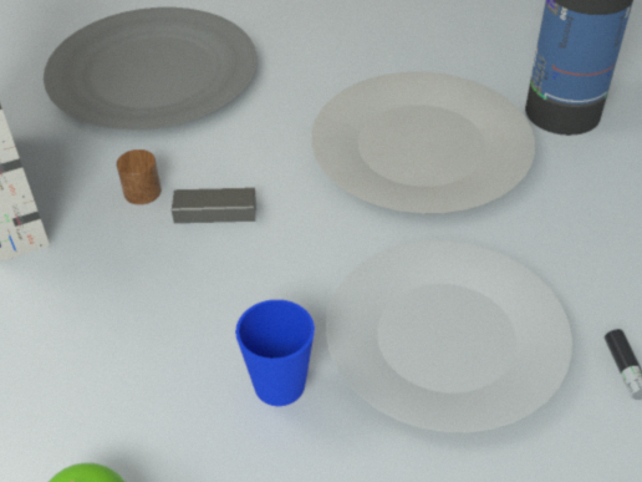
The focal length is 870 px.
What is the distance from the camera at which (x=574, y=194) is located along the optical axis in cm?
93.3

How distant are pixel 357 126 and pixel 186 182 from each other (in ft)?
0.690

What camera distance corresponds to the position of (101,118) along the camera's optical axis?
3.338ft

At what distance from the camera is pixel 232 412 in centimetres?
74.7

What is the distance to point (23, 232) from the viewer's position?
2.836 feet

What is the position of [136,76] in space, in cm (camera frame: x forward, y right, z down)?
(109.2, -23.2, -20.6)

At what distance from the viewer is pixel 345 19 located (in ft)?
3.884

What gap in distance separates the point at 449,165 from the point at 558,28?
0.594 ft

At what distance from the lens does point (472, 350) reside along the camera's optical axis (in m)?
0.785

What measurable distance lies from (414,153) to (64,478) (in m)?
0.529

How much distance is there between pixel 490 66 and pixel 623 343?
45.6cm

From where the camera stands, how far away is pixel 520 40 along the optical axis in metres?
1.141

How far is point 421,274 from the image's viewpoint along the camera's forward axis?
846 mm

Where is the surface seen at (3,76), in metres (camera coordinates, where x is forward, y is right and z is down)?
(1.104, -0.403, -0.208)

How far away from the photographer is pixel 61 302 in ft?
2.750

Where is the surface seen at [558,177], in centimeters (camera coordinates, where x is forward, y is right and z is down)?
(95.3, 25.9, -6.9)

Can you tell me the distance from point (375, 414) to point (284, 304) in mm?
123

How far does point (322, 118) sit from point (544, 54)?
0.838 ft
